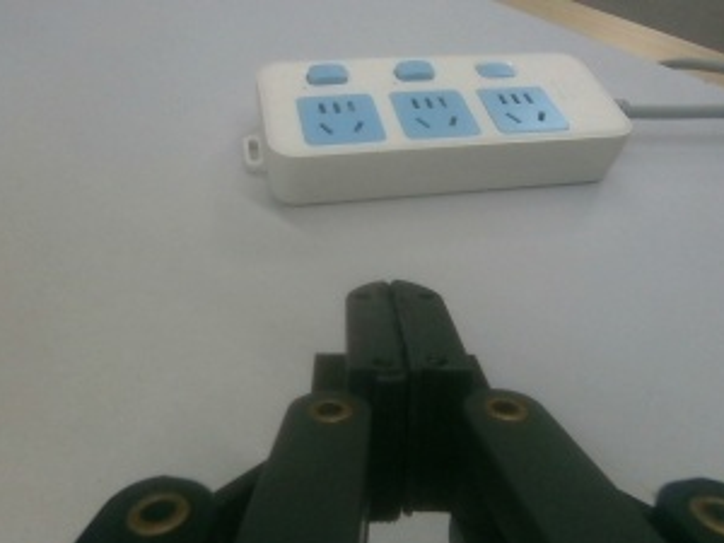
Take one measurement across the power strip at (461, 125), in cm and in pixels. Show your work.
True span ≈ 16.6 cm
Edges: (260, 133), (627, 119)
Span in pixels = √((627 - 260)² + (133 - 119)²) = 367 px
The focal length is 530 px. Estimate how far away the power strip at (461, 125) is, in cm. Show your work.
Distance from the camera = focal length · true span / span in pixels = 530 · 16.6 / 367 = 24.0 cm
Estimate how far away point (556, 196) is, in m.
0.25
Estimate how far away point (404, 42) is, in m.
0.33
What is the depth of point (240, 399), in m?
0.18
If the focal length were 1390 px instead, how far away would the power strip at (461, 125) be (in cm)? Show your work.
Distance from the camera = focal length · true span / span in pixels = 1390 · 16.6 / 367 = 62.9 cm
